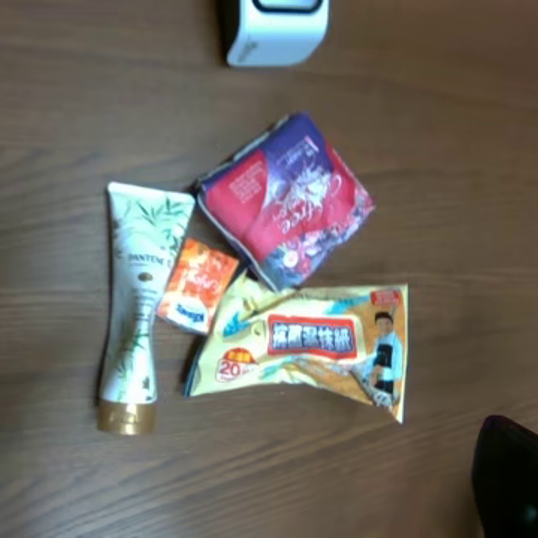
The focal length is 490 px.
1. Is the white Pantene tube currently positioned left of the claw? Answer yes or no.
Yes.
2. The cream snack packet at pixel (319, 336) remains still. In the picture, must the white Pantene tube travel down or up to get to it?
Down.
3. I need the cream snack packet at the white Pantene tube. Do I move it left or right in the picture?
Left.
